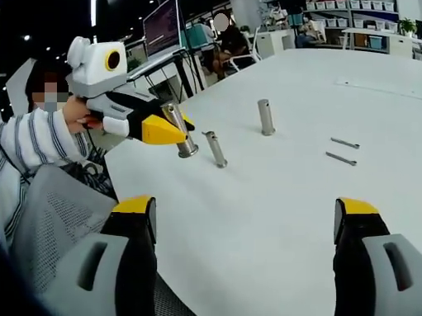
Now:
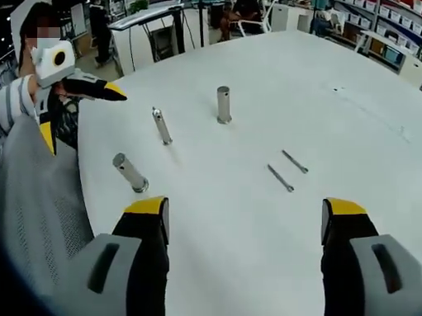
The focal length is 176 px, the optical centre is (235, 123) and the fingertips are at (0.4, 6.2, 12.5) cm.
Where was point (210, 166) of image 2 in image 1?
[275, 170]
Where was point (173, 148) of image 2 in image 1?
[231, 168]
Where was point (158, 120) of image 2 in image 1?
[212, 141]
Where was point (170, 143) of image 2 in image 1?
[225, 165]
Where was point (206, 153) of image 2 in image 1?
[266, 162]
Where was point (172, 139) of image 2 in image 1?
[226, 161]
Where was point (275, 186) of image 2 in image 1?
[341, 165]
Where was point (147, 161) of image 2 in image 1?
[209, 186]
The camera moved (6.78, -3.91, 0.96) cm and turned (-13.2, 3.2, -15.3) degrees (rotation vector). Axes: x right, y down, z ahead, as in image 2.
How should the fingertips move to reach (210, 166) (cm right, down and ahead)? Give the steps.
Match in image 1: (275, 170)
Lens distortion: small
Without the rotation = (275, 170) rotated by (13.2, -3.2, 15.3) degrees = (256, 136)
Shift in x = 256 − 210 = 46 px
Pixels from centre = 256 − 235 = 21 px
Depth = (focal length × move right − pixels from centre × move ahead) ÷ shift = (176 × 6.78 − 21 × 0.96) ÷ 46 = (1193.28 − 20.16) ÷ 46 = 1173.12 ÷ 46 = 25.5 cm
Right of the camera ≈ -3.8 cm
Down from the camera ≈ 6.4 cm
From the fingertips = (right, down, depth) − fingertips = (-3.8, 6.4, 25.5) − (0.4, 6.2, 12.5) = (-4.2, 0.2, 13.0) cm
Between the fingers? no
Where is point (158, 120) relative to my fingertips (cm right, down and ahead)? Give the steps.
Match in image 1: (212, 141)
Lens distortion: too large to triangulate
Depth ≈ 23.5 cm
Right of the camera ≈ -11.2 cm
Down from the camera ≈ -0.5 cm
From the fingertips = (right, down, depth) − fingertips = (-11.2, -0.5, 23.5) − (0.4, 6.2, 12.5) = (-11.6, -6.7, 11.0) cm
Between the fingers? no
